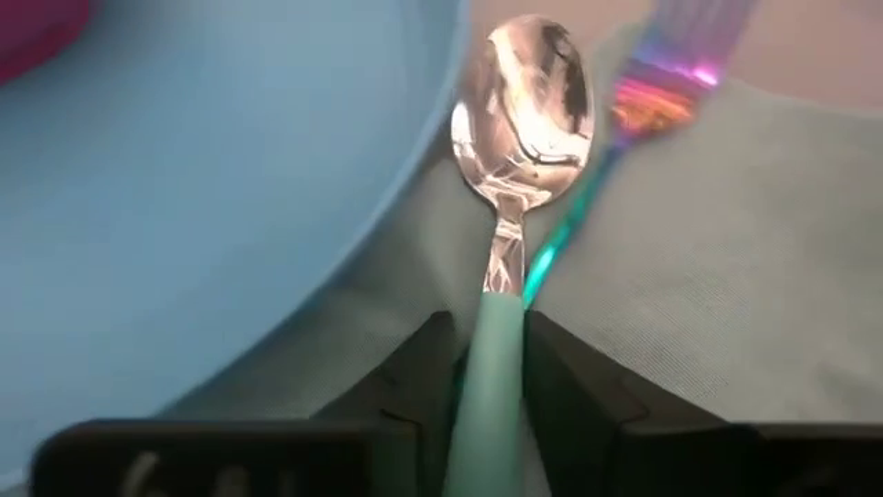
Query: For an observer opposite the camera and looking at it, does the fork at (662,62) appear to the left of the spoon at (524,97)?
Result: yes
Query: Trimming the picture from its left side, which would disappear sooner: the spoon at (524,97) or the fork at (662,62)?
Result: the spoon
